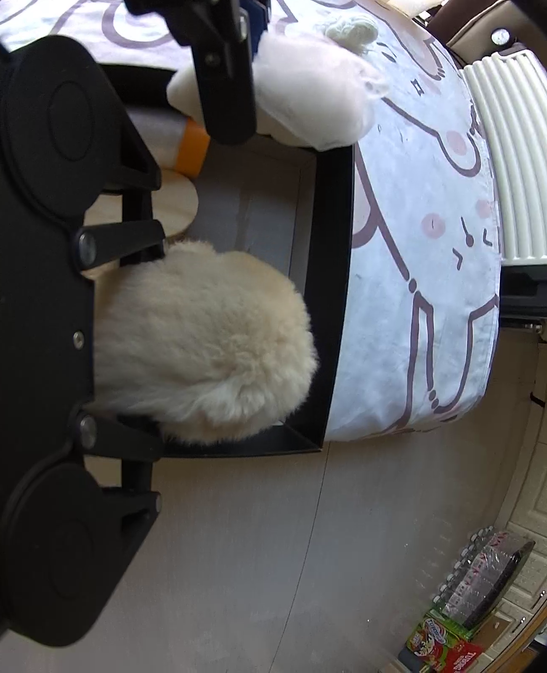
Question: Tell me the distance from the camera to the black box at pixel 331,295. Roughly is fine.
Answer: 18 centimeters

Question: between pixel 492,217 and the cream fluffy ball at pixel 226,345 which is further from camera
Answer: pixel 492,217

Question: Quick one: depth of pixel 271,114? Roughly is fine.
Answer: 8 centimeters

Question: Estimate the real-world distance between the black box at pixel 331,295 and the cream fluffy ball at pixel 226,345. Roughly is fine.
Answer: 10 centimeters

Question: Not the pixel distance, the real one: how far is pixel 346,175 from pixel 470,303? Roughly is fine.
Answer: 26 centimeters

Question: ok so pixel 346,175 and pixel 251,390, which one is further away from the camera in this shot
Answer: pixel 346,175

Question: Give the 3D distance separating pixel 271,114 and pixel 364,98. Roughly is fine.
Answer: 3 centimeters

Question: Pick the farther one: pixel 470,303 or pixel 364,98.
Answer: pixel 470,303

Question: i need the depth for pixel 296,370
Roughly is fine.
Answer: 11 centimeters

